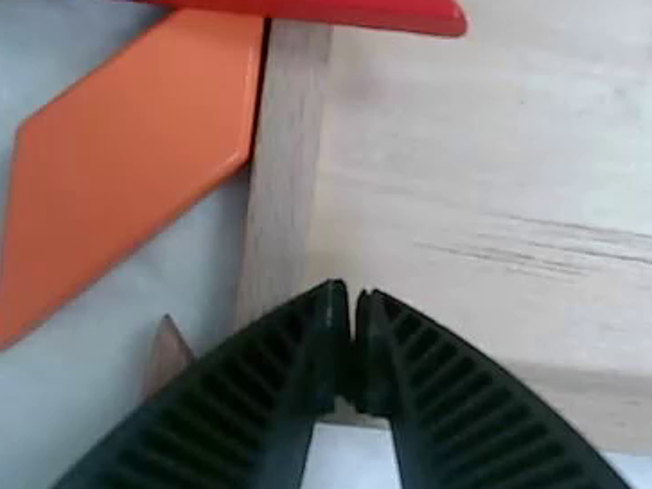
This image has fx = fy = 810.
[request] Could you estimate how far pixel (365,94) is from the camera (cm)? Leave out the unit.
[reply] 13.9
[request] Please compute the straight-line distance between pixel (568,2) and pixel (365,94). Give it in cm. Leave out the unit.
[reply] 3.9
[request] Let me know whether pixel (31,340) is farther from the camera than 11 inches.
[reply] no
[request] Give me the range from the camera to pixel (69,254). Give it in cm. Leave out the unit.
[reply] 13.0
